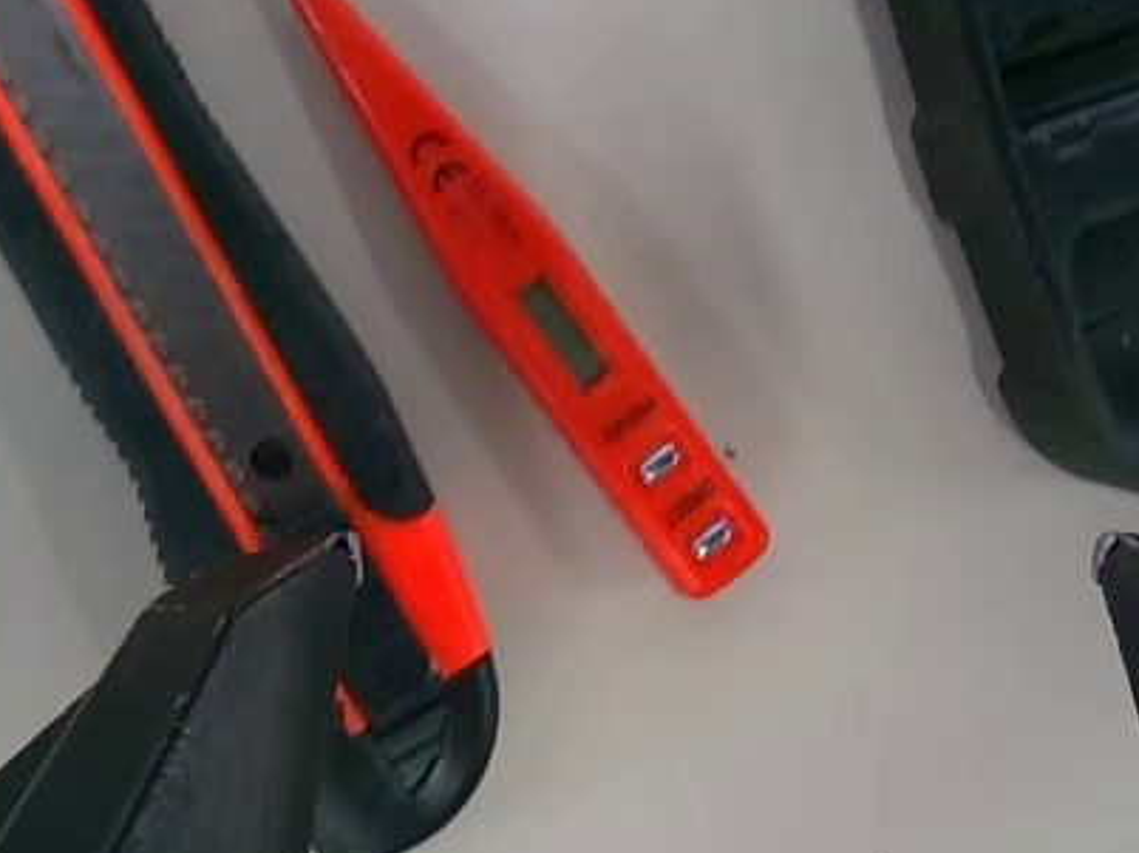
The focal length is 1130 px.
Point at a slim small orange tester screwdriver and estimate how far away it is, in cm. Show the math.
Position in the image: (517, 301)
Endpoints: (437, 257), (524, 193)
Span in the image = √((524 - 437)² + (257 - 193)²) = 108 px
Physical span ≈ 1.5 cm
Distance = focal length × physical span / span in the image = 1130 × 1.5 / 108 = 15.7 cm
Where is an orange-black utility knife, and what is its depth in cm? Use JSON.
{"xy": [162, 313], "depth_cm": 14.3}
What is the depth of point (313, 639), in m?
0.093
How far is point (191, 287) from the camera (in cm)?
14.4
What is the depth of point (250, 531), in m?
0.147
